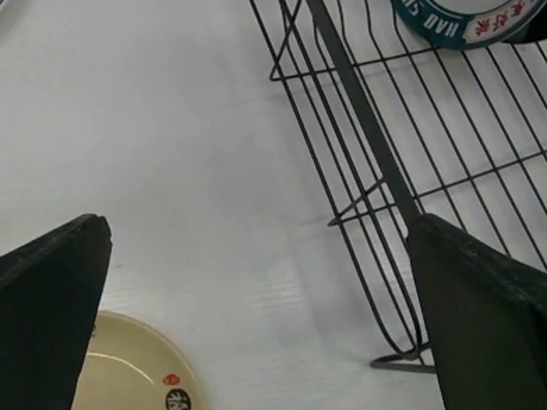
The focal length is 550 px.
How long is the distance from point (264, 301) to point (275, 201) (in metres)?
0.074

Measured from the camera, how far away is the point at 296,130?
1.402ft

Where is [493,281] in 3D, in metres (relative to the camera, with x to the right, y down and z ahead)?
(0.039, 0.013, 0.096)

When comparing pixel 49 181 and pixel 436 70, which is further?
pixel 436 70

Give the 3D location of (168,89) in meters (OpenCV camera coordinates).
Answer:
(-0.080, -0.088, 0.411)

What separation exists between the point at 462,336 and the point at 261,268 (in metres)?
0.279

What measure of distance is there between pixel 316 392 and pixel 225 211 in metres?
0.138

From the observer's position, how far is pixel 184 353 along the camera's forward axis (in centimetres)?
35.9

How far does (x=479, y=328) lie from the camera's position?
0.103 m

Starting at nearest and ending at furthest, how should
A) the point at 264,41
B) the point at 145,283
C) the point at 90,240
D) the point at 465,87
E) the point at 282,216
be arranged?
the point at 90,240
the point at 145,283
the point at 282,216
the point at 264,41
the point at 465,87

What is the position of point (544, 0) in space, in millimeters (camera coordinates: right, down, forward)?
(185, -139, 357)

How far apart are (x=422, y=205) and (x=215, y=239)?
0.548 feet

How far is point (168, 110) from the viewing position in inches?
15.99

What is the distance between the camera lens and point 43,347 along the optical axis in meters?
0.113

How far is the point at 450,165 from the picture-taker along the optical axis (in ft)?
1.482

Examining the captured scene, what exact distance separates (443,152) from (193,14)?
0.777 ft

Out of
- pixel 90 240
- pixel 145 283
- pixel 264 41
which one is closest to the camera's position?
pixel 90 240

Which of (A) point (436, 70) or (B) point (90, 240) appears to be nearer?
(B) point (90, 240)

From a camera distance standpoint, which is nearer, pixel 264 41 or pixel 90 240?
pixel 90 240

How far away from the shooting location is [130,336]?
1.127 ft

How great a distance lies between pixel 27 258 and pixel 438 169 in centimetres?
38.8

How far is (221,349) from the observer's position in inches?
14.41

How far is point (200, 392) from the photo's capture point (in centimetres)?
34.0
